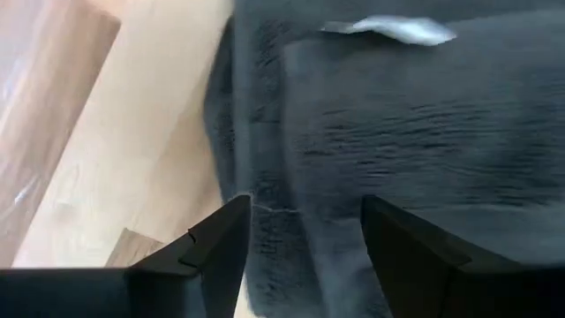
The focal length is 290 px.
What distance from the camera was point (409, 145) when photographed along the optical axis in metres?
0.133

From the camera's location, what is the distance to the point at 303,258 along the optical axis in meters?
0.150

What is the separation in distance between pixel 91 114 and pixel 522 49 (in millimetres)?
219

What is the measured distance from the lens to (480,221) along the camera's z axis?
12.8cm

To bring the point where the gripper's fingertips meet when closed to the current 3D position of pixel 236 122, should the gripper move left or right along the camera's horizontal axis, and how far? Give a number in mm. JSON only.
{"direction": "left", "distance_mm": 36}

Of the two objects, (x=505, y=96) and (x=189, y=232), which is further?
(x=505, y=96)

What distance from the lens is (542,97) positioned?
4.88 inches

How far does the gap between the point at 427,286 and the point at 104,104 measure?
17.5 centimetres

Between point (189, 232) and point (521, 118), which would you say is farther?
point (521, 118)

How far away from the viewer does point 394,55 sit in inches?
5.46

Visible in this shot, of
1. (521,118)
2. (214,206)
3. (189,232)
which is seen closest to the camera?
(189,232)

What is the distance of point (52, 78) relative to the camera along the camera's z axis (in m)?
0.153

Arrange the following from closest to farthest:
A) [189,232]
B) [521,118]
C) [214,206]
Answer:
[189,232]
[521,118]
[214,206]

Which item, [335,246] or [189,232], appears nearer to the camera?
[189,232]

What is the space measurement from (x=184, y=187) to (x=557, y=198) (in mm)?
191

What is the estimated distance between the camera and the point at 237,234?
8.2 cm

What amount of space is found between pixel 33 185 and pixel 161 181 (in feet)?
0.233

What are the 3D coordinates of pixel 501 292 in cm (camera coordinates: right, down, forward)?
(3.7, 2.2, 4.7)

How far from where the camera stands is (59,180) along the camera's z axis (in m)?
0.167

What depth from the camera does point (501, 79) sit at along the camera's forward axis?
12.8cm

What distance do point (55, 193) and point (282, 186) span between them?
136 mm

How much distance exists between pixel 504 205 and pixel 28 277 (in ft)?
0.529

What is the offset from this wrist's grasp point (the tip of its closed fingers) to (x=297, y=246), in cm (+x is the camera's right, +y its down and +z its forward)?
(-0.1, 2.7, 4.2)

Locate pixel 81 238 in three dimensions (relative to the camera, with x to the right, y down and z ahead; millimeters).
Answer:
(-125, 49, 178)

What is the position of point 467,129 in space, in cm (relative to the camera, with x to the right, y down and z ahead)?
(8.5, -1.4, 12.9)

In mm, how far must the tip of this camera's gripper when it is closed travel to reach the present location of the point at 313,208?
37

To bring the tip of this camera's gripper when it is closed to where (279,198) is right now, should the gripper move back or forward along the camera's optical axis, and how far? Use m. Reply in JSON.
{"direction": "forward", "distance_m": 0.043}
